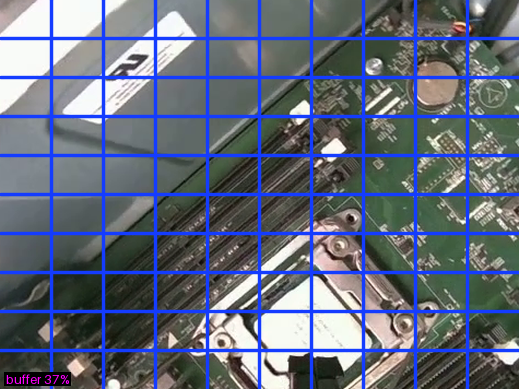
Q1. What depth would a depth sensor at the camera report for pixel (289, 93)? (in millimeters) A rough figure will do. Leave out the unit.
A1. 204

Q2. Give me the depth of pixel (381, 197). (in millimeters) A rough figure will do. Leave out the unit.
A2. 199

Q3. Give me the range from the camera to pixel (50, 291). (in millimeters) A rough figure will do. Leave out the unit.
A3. 208

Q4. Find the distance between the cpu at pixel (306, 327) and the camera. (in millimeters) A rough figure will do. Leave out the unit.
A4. 195

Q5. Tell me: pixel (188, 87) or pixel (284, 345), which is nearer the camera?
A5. pixel (188, 87)

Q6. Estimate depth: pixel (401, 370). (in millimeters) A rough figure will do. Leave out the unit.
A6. 198

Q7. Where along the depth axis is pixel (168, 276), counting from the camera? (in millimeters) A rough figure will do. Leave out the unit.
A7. 211

